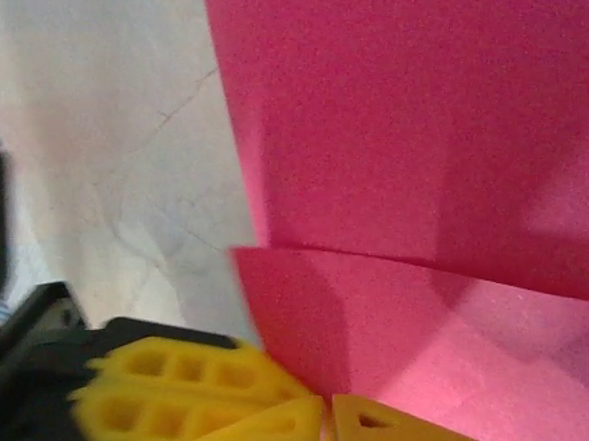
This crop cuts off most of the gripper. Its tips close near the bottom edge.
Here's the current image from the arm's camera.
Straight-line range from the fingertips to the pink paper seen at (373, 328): 34 mm.
